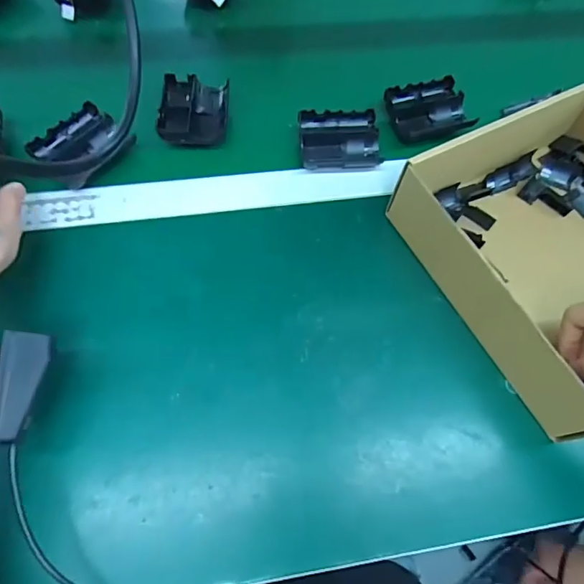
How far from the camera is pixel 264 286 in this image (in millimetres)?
384

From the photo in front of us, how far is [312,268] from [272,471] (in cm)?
17.0

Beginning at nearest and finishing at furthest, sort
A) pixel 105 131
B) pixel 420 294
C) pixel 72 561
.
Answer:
pixel 72 561, pixel 420 294, pixel 105 131

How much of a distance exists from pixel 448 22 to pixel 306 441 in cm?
64.0

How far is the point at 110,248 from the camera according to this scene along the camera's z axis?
0.373 meters

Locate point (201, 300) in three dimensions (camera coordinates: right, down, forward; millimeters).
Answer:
(-74, 7, 373)

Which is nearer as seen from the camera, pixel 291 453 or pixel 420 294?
pixel 291 453

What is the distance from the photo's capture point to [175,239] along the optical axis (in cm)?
38.6

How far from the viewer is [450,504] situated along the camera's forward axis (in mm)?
325

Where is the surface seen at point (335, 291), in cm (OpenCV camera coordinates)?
(3.8, 0.0, 39.1)

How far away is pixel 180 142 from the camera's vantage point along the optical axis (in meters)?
0.441

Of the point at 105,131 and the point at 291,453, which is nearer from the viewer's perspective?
the point at 291,453

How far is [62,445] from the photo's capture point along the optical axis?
0.324m

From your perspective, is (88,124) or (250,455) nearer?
(250,455)

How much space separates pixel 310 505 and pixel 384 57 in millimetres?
661

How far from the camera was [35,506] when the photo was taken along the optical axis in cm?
30.7

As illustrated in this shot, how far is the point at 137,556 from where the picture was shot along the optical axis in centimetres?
30.0

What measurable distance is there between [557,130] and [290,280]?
0.307 meters

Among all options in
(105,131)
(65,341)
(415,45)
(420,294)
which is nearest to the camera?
(65,341)

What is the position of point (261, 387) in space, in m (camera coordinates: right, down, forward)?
(-0.024, 0.074, 0.350)

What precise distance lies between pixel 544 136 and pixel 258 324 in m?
0.337

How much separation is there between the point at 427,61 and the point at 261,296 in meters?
0.538

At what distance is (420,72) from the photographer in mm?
710
